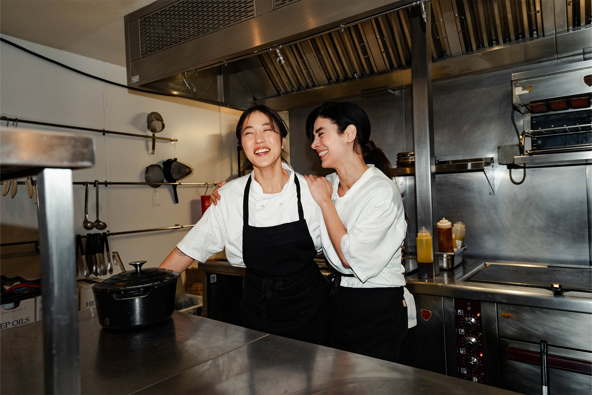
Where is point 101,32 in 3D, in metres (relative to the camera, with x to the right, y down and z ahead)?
(-1.44, -1.22, 2.81)

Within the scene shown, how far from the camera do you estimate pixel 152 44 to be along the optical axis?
8.31 feet

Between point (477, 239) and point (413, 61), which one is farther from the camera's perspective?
point (477, 239)

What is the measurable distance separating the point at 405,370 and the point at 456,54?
2.32 metres

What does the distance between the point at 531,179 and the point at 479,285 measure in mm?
1171

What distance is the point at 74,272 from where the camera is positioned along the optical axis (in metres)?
0.52

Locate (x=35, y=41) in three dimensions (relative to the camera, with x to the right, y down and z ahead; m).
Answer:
(-2.03, -1.21, 2.96)

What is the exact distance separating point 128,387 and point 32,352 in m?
0.47

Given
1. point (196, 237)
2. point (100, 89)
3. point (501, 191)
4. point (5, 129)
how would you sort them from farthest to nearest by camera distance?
point (100, 89)
point (501, 191)
point (196, 237)
point (5, 129)

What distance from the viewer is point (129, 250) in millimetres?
3477

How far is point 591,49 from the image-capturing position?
2.49 metres

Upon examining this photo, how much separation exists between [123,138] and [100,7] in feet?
4.27

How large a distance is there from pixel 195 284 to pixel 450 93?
2.92 metres

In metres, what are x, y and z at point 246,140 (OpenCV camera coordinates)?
(-0.23, -0.26, 1.75)

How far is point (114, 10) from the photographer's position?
249cm

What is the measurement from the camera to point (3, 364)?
1.13 m

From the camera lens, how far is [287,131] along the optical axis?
6.17 feet

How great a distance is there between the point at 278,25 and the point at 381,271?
52.5 inches

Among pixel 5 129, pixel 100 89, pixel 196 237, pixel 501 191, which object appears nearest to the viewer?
pixel 5 129

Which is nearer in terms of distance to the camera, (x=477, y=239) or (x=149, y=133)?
(x=477, y=239)

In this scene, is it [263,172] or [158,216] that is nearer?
[263,172]

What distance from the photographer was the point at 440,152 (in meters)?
3.12

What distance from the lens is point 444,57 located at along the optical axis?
2682 mm
